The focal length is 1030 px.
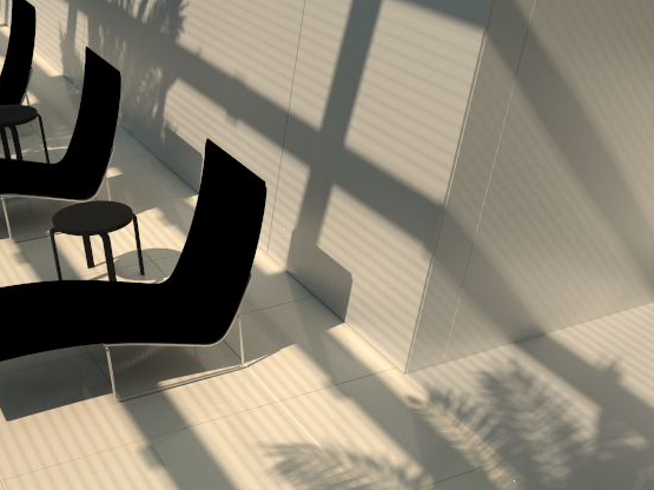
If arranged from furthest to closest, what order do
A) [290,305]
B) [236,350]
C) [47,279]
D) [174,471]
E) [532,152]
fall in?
[47,279]
[290,305]
[236,350]
[532,152]
[174,471]

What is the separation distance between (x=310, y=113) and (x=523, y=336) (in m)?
2.12

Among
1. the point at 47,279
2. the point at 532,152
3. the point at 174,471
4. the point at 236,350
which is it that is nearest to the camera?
the point at 174,471

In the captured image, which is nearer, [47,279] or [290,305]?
[290,305]

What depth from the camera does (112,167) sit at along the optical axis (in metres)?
9.77

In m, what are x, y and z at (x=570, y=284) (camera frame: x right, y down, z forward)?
(1.55, 0.25, 6.66)

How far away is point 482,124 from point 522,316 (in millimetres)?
1335

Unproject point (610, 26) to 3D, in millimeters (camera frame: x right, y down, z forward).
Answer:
(1562, -1166, 6061)

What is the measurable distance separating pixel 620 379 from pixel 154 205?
14.3 ft

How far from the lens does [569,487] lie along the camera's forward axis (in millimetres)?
5208

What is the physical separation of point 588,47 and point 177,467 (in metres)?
3.23

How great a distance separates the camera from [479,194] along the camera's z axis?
6.05 meters

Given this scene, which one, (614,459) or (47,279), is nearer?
(614,459)

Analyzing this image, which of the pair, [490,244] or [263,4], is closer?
[490,244]

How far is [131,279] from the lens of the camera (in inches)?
299

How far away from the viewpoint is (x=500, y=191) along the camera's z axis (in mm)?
6116

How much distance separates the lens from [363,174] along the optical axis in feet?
22.1

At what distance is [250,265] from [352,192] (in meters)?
1.02

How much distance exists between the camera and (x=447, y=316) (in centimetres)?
628

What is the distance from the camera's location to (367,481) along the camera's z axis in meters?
5.29

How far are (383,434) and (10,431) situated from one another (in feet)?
7.03

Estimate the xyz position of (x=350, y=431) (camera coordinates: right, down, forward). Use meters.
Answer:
(0.13, 1.04, 5.73)

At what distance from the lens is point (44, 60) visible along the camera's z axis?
1328 centimetres
